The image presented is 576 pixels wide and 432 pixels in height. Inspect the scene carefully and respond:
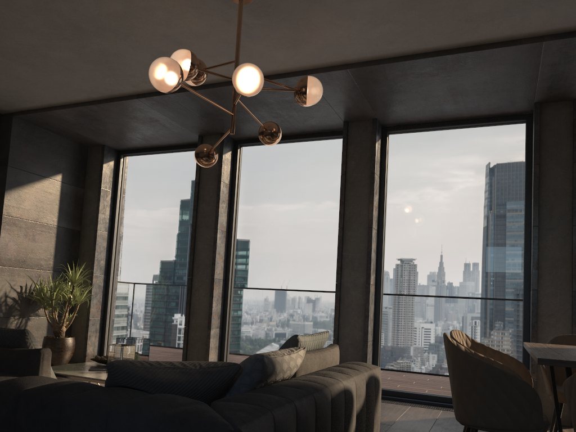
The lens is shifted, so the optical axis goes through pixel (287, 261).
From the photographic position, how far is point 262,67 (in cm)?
449

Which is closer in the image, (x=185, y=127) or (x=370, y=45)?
(x=370, y=45)

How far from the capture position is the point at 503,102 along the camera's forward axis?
4.82m

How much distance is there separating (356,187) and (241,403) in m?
4.01

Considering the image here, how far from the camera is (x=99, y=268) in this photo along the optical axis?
684cm

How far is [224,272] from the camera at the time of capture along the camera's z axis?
245 inches

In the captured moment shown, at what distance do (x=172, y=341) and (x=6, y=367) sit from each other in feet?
14.4

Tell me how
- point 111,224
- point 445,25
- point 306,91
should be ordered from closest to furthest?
1. point 306,91
2. point 445,25
3. point 111,224

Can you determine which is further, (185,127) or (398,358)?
(185,127)

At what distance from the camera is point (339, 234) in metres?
5.43

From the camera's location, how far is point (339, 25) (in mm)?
3740

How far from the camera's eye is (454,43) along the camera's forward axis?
12.8ft

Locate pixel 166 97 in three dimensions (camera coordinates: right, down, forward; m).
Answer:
(-1.26, -1.70, 5.14)

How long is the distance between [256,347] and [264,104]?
9.19 feet

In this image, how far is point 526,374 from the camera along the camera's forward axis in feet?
10.7

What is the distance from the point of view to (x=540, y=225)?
4.68 meters

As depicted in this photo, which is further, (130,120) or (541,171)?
(130,120)

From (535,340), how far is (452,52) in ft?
8.71

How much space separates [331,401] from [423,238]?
346cm

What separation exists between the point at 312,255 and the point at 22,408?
4.29 m

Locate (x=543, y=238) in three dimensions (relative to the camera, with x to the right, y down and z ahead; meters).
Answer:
(2.40, -0.22, 4.67)

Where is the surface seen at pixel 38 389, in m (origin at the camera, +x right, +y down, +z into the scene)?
(-0.91, 0.47, 1.81)

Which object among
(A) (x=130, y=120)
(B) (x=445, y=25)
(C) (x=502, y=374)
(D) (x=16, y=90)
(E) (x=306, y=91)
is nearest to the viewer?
(C) (x=502, y=374)
